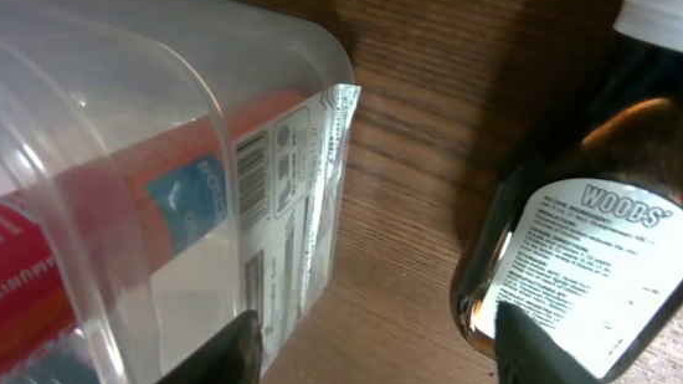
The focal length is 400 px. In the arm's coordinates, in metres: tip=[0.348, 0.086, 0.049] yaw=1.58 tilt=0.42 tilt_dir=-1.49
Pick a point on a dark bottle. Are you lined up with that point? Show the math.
Dark bottle: at (599, 246)
Going straight down, the gripper lands at: (432, 212)
Offset right in the image ≈ 0.046 m
Offset up in the image ≈ 0.021 m, after correcting for the viewing angle (in raw pixels, the point is below the landing spot)
Image right, in the arm's axes = (cos(yaw), sin(yaw)) = (cos(1.58), sin(1.58)) = (-0.009, 1.000)
Image up, in the arm's axes = (-sin(yaw), cos(yaw)) = (-1.000, -0.009)
Move = offset right · image right + offset up · image up = 0.046 · (-0.009, 1.000) + 0.021 · (-1.000, -0.009) = (-0.021, 0.046) m
Target = tip + move = (0.348, 0.086) + (-0.021, 0.046) = (0.327, 0.132) m
Length of the move = √((-0.021)² + 0.046²) = 0.051 m
Lined up (within 0.02 m)? 0.051 ≥ 0.02, so no
